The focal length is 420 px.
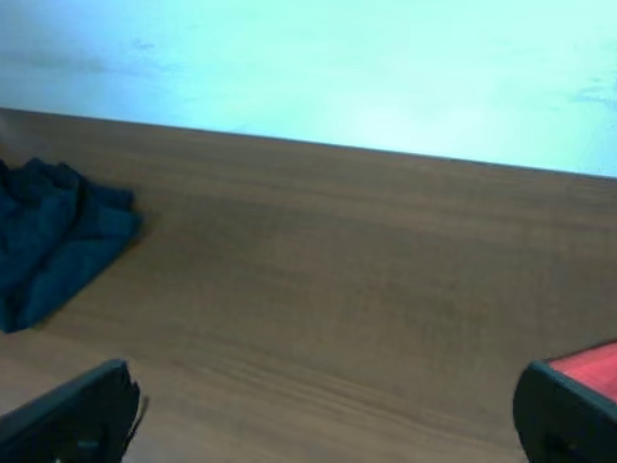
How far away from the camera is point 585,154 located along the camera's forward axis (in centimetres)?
59.1

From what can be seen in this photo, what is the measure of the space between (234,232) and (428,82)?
35.9 centimetres

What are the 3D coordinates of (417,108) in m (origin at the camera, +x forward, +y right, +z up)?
(0.615, 0.162, 0.183)

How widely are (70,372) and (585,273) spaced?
2.266 feet

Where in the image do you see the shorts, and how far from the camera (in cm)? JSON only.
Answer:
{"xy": [21, 245], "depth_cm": 63.6}

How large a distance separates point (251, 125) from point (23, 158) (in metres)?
0.46

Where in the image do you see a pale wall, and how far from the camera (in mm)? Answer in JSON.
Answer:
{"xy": [341, 64], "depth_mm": 594}

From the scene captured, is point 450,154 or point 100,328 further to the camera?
point 450,154

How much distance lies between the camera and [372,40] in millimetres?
548

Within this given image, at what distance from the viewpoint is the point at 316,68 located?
0.61 metres

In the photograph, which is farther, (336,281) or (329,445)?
(336,281)

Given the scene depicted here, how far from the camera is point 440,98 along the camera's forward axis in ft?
1.93

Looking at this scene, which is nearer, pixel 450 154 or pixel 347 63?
pixel 347 63

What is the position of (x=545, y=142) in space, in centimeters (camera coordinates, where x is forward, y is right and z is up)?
(59.3, 34.7, 13.1)

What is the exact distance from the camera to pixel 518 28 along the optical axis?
47.7 cm

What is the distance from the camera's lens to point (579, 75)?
1.640 ft

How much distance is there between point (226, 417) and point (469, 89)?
1.729ft

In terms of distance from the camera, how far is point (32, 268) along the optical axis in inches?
24.16

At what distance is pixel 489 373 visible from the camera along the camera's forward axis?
0.48 metres
